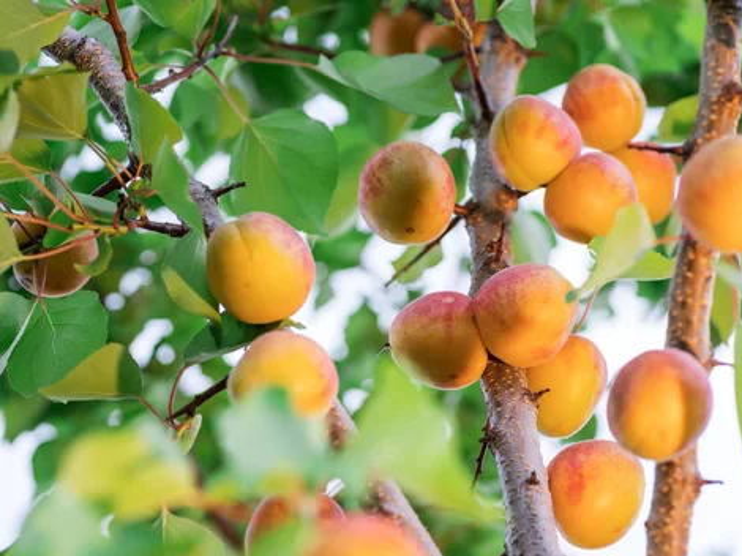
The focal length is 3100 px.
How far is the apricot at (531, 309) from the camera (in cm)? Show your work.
Endpoints: (524, 263), (524, 369)
Physical size ~ 4.4 cm
Size in the image = 369 - 263 = 106 px
Distance from the camera = focal length * physical size / size in the image = 3100 * 4.4 / 106 = 128.7 cm
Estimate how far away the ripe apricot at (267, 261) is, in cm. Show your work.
Endpoints: (260, 212), (260, 324)
Physical size ~ 4.6 cm
Size in the image = 324 - 212 = 112 px
Distance from the camera = focal length * physical size / size in the image = 3100 * 4.6 / 112 = 127.3 cm
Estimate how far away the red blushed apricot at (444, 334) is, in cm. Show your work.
Endpoints: (442, 290), (443, 390)
Physical size ~ 4.2 cm
Size in the image = sqrt((443 - 442)**2 + (390 - 290)**2) = 100 px
Distance from the camera = focal length * physical size / size in the image = 3100 * 4.2 / 100 = 130.2 cm
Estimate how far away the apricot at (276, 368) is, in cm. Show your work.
Endpoints: (227, 381), (339, 381)
Physical size ~ 4.5 cm
Size in the image = 339 - 227 = 112 px
Distance from the camera = focal length * physical size / size in the image = 3100 * 4.5 / 112 = 124.6 cm
